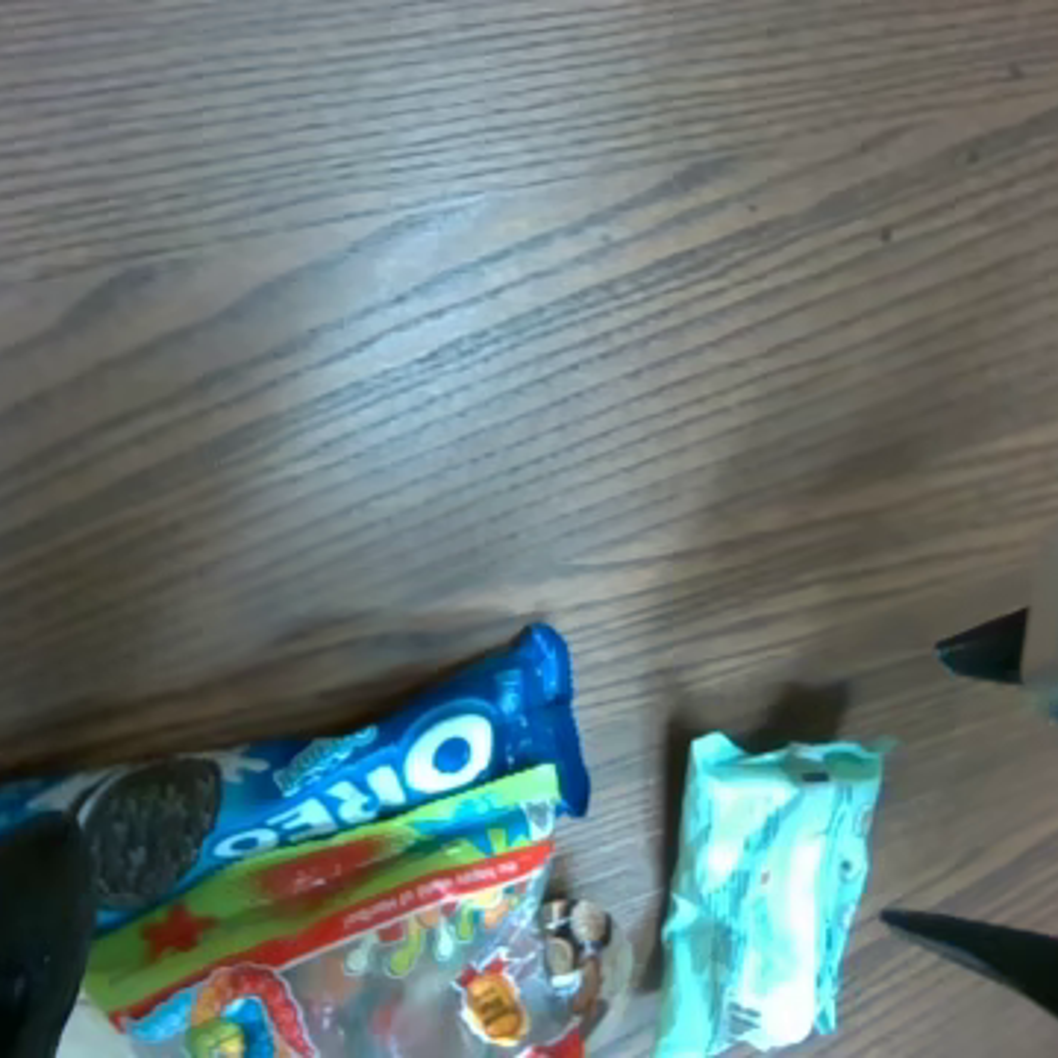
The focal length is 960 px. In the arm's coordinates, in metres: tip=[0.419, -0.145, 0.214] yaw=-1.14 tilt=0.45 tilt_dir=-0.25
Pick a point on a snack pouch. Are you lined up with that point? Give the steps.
Snack pouch: pixel (198, 809)
Where the gripper would land: (379, 560)
Error right in the image ~ -0.053 m
Error up in the image ~ -0.064 m
Image right, in the arm's axes = (cos(yaw), sin(yaw)) = (cos(-1.14), sin(-1.14)) = (0.418, -0.909)
Image up, in the arm's axes = (-sin(yaw), cos(yaw)) = (0.909, 0.418)
Move = error right * image right + error up * image up = -0.053 * (0.418, -0.909) + (-0.064) * (0.909, 0.418) = (-0.080, 0.021) m
New position = tip + move = (0.419, -0.145) + (-0.080, 0.021) = (0.339, -0.124) m
Distance to move = sqrt((-0.080)**2 + 0.021**2) = 0.083 m
Lined up (within 0.02 m)? 0.083 >= 0.02, so no
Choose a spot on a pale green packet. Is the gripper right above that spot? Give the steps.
Pale green packet: pixel (777, 806)
Where the gripper would land: (379, 560)
Error right in the image ~ 0.128 m
Error up in the image ~ -0.083 m
Image right, in the arm's axes = (cos(yaw), sin(yaw)) = (cos(-1.14), sin(-1.14)) = (0.418, -0.909)
Image up, in the arm's axes = (-sin(yaw), cos(yaw)) = (0.909, 0.418)
Move = error right * image right + error up * image up = 0.128 * (0.418, -0.909) + (-0.083) * (0.909, 0.418) = (-0.022, -0.151) m
New position = tip + move = (0.419, -0.145) + (-0.022, -0.151) = (0.397, -0.296) m
Distance to move = sqrt((-0.022)**2 + (-0.151)**2) = 0.153 m
Lined up (within 0.02 m)? 0.153 >= 0.02, so no
